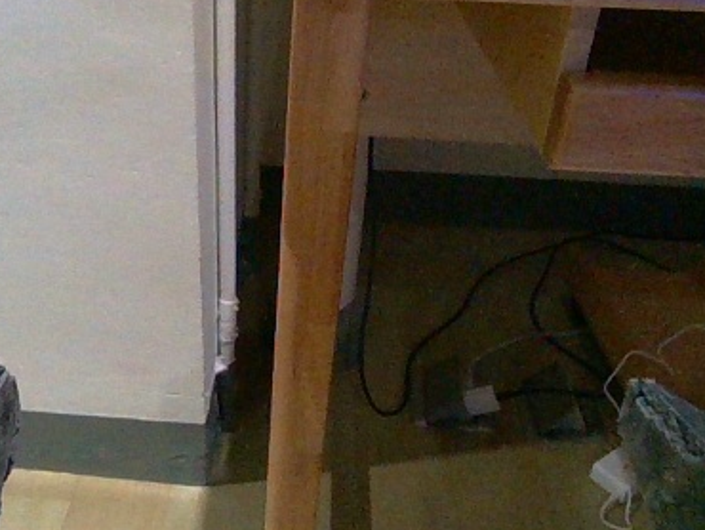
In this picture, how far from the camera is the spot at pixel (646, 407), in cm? 10.3 centimetres
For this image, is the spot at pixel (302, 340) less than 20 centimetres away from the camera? no
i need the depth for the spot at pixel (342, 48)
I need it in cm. 37.7 centimetres
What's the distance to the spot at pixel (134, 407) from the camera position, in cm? 91.0 centimetres
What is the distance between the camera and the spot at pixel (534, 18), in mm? 414 millimetres
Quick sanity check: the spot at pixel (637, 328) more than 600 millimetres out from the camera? yes
